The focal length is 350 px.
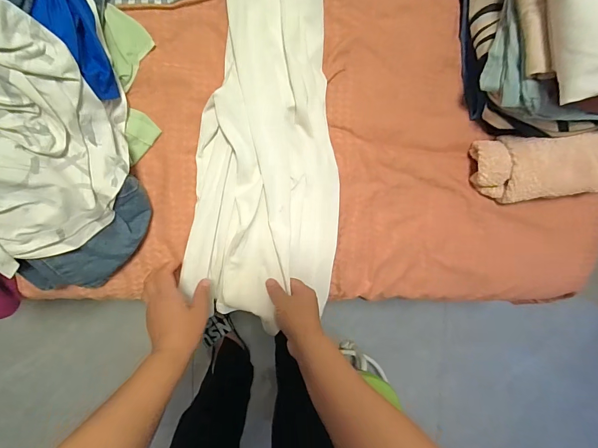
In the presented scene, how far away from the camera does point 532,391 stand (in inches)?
56.01

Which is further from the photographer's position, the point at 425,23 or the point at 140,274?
the point at 425,23

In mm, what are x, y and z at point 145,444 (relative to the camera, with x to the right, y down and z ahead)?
(-154, 219, 340)

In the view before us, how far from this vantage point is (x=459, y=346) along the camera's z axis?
1380mm

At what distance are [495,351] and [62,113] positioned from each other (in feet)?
5.041

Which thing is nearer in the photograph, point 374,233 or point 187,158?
point 187,158

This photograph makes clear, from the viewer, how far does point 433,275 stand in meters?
0.643

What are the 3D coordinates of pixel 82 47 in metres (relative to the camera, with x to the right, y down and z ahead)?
(-0.259, -0.212, 0.389)

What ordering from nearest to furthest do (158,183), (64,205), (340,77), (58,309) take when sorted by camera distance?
(64,205) < (158,183) < (340,77) < (58,309)

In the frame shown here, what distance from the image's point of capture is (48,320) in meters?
1.016

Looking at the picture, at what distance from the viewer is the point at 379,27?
23.16 inches

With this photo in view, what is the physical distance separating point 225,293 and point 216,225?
0.352 ft

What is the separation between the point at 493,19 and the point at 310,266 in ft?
1.519

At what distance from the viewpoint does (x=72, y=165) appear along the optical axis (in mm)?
393

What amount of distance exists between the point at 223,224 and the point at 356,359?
0.755m

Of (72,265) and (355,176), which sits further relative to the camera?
(355,176)

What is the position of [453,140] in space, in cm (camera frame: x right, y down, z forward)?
(25.6, -14.1, 62.7)

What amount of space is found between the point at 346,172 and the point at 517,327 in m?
1.142

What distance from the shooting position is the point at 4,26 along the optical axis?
0.310 m

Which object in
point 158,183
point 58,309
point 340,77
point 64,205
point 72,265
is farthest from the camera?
point 58,309

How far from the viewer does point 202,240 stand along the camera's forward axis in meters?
0.528

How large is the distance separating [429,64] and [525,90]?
15.6 cm

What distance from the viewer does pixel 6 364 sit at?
0.973m
